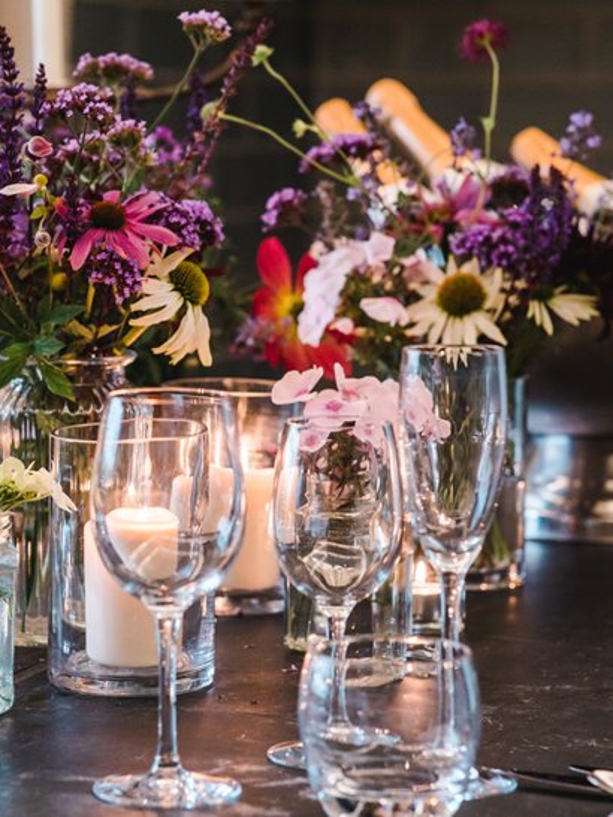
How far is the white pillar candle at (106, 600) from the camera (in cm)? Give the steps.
Edge pixels: (91, 523), (95, 663)
Real size ≈ 8.0 cm
Apparent size = √((95 - 91)² + (663 - 523)²) = 140 px
Focal length ≈ 3200 px
Distance = focal length × real size / apparent size = 3200 × 8.0 / 140 = 182.9 cm
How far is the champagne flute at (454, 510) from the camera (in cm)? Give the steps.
Edge pixels: (453, 344), (453, 638)
Real size ≈ 16.4 cm
Apparent size = 638 - 344 = 294 px
Distance = focal length × real size / apparent size = 3200 × 16.4 / 294 = 178.5 cm
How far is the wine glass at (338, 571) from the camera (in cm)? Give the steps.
Edge pixels: (332, 420), (332, 715)
Real size ≈ 16.1 cm
Apparent size = 715 - 420 = 295 px
Distance = focal length × real size / apparent size = 3200 × 16.1 / 295 = 174.6 cm
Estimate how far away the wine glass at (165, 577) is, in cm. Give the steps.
Edge pixels: (165, 417), (167, 809)
Real size ≈ 20.3 cm
Apparent size = √((167 - 165)² + (809 - 417)²) = 392 px
Distance = focal length × real size / apparent size = 3200 × 20.3 / 392 = 165.7 cm
